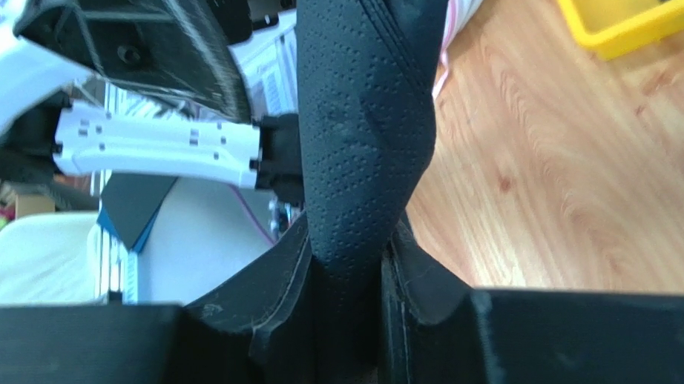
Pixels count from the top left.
(1) The dimpled black roll at (364, 108) further away than the surface at (99, 285)?
Solution: No.
(2) Which is closest to the camera between the surface at (44, 107) and the surface at (482, 307)? Tell me briefly.
Solution: It looks like the surface at (482, 307) is nearer.
(3) Is the surface at (239, 256) less than 150 centimetres from the camera?
Solution: Yes.
(4) What is the true 3D distance from the surface at (44, 107) to the dimpled black roll at (364, 108)? Answer in centimeters. Tell me briefly.
Solution: Approximately 46.2 centimetres.
(5) In terms of distance from the camera, does the surface at (683, 65) exceed the surface at (389, 141)?
Solution: Yes.
